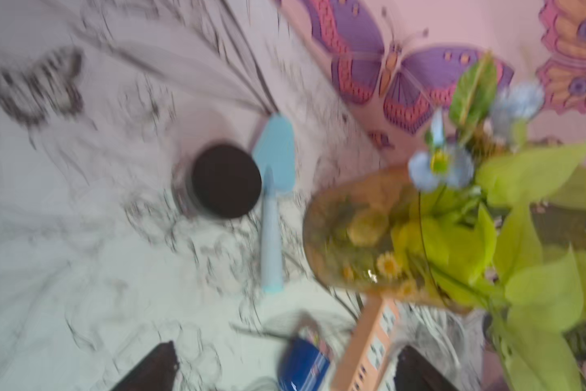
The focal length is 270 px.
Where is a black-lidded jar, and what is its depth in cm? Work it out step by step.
Position in the image: (217, 185)
Edges: (217, 144), (217, 219)
Span in pixels = 219 - 144 = 75 px
Real span ≈ 6.3 cm
Depth = focal length × real span / span in pixels = 270 × 6.3 / 75 = 22.7 cm
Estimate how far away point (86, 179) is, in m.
0.233
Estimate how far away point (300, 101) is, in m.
0.406
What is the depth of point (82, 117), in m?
0.237
